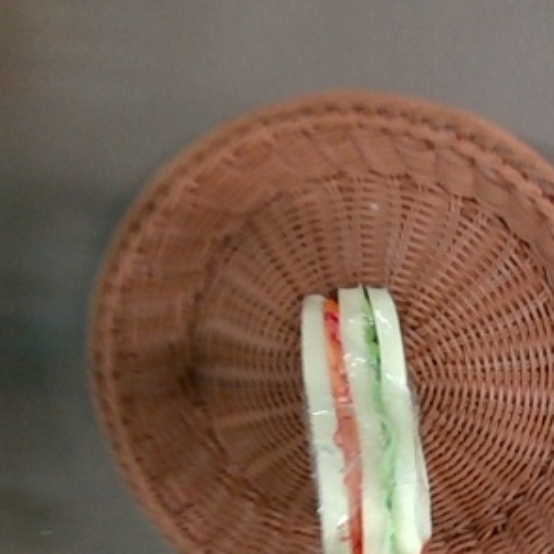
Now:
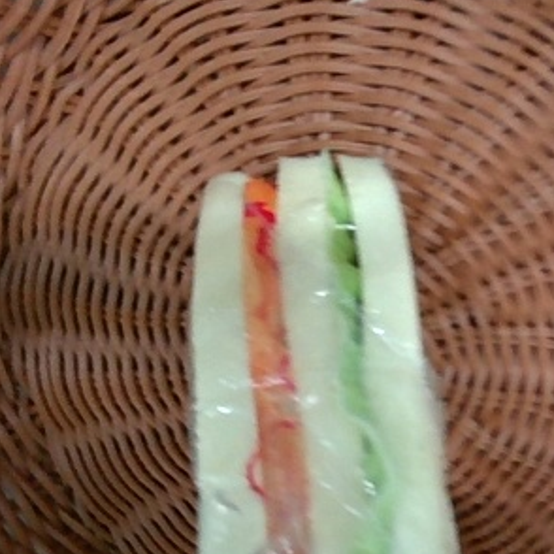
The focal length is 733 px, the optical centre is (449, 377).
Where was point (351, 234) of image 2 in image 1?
[374, 327]
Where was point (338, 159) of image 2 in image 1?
[366, 289]
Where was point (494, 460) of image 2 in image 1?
[448, 430]
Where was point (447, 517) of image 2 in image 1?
[419, 455]
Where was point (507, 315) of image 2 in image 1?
[451, 358]
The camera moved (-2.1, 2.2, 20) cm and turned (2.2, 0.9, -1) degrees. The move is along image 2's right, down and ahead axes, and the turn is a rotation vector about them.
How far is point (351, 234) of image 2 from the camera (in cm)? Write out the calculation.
Match in image 1: (374, 327)
Lens distortion: small
Corrected for the turn = (374, 327) rotated by (-2.2, -0.9, 1) degrees = (363, 354)
Disparity in y = 354 - 234 = 120 px
Pixels from centre = 354 - 377 = -23 px
Depth = (focal length · move down - pixels from centre · move ahead) / disparity = (733 · 2.2 - (-23) · 20) / 120 = (1612.6 - (-460)) / 120 = 2072.6 / 120 = 17.3 cm
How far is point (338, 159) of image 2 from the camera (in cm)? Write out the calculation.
Match in image 1: (366, 289)
Lens distortion: small
Corrected for the turn = (366, 289) rotated by (-2.2, -0.9, 1) degrees = (356, 316)
Disparity in y = 316 - 159 = 157 px
Pixels from centre = 316 - 377 = -61 px
Depth = (focal length · move down - pixels from centre · move ahead) / disparity = (733 · 2.2 - (-61) · 20) / 157 = (1612.6 - (-1220)) / 157 = 2832.6 / 157 = 18.0 cm
